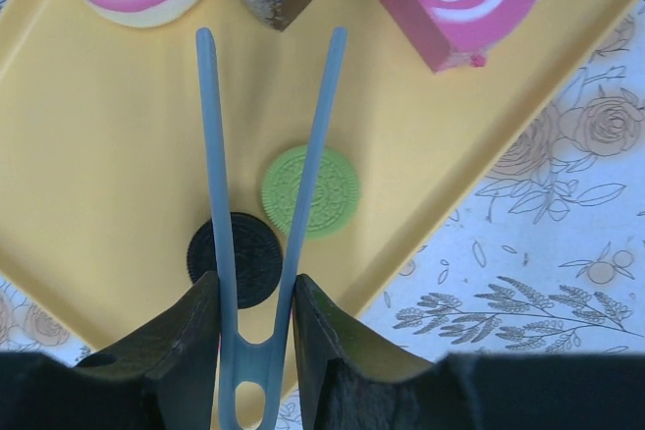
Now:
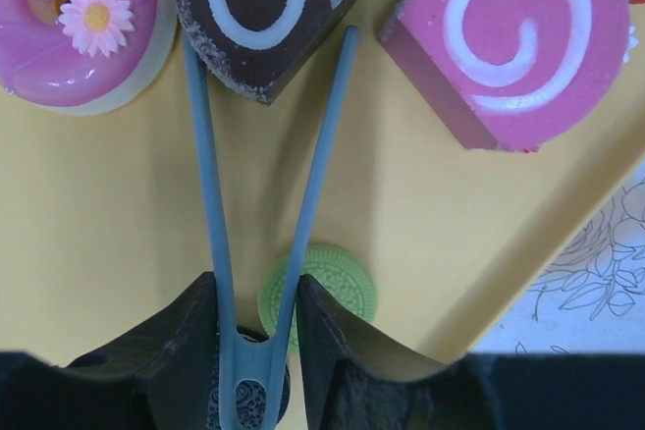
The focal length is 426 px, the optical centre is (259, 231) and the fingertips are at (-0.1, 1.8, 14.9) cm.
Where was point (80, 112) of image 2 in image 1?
[138, 20]
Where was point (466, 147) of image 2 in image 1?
[433, 70]
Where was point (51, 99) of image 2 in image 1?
[119, 3]
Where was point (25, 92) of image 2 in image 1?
out of view
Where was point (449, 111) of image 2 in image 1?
[418, 33]
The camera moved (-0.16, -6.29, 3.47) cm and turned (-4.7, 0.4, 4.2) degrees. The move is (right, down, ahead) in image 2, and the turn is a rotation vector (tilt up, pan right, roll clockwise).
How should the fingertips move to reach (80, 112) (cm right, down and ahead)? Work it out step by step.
In image 1: (138, 20)
Lens distortion: small
With the camera's turn undone = (138, 20) rotated by (4.7, -0.4, -4.2) degrees = (112, -16)
Parallax in y = -16 − 112 = -128 px
Pixels from centre = -16 − 231 = -247 px
Depth = (focal length × move down − pixels from centre × move ahead) / parallax = (426 × (-6.29) − (-247) × 3.47) / (-128) = (-2679.54 − (-857.09)) / (-128) = -1822.45 / (-128) = 14.2 cm
Right of the camera = (x − centre x) × depth / focal length = (80 − 259) × 14.2 / 426 = -6.0 cm
Down from the camera = (y − centre y) × depth / focal length = (112 − 231) × 14.2 / 426 = -4.0 cm
From the fingertips = (right, down, depth) − fingertips = (-6.0, -4.0, 14.2) − (-0.1, 1.8, 14.9) = (-5.9, -5.8, -0.7) cm
Between the fingers? no
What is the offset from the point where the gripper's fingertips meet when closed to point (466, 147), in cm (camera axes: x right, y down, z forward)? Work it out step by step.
In image 1: (433, 70)
Lens distortion: small
With the camera's turn undone = (433, 70) rotated by (4.7, -0.4, -4.2) degrees = (422, 16)
Parallax in y = 16 − 147 = -131 px
Pixels from centre = 16 − 231 = -215 px
Depth = (focal length × move down − pixels from centre × move ahead) / parallax = (426 × (-6.29) − (-215) × 3.47) / (-131) = (-2679.54 − (-746.05)) / (-131) = -1933.49 / (-131) = 14.8 cm
Right of the camera = (x − centre x) × depth / focal length = (466 − 259) × 14.8 / 426 = 7.2 cm
Down from the camera = (y − centre y) × depth / focal length = (147 − 231) × 14.8 / 426 = -2.9 cm
From the fingertips = (right, down, depth) − fingertips = (7.2, -2.9, 14.8) − (-0.1, 1.8, 14.9) = (7.3, -4.7, -0.1) cm
Between the fingers? no
